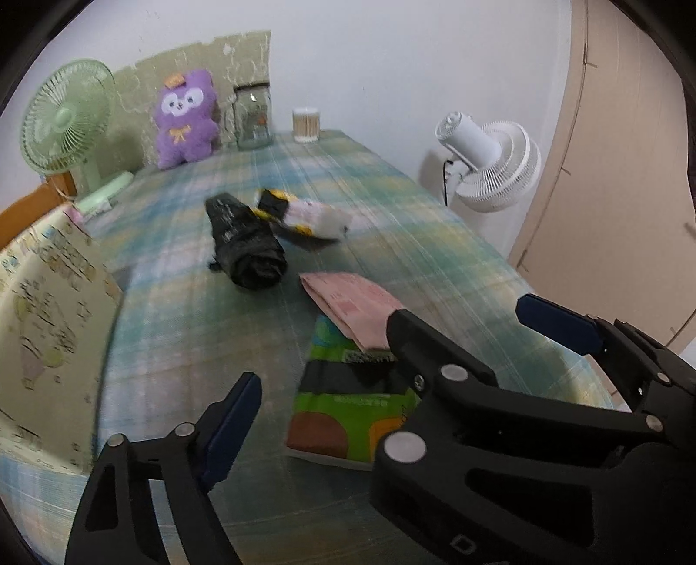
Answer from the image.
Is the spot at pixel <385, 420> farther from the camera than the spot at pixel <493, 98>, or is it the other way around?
the spot at pixel <493, 98>
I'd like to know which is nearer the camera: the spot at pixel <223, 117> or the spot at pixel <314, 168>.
the spot at pixel <314, 168>
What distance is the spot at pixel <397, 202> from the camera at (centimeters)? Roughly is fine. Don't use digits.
twenty-eight centimetres
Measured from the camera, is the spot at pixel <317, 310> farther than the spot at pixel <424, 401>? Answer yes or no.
yes
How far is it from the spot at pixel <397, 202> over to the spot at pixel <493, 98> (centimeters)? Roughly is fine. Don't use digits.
seventy-five centimetres
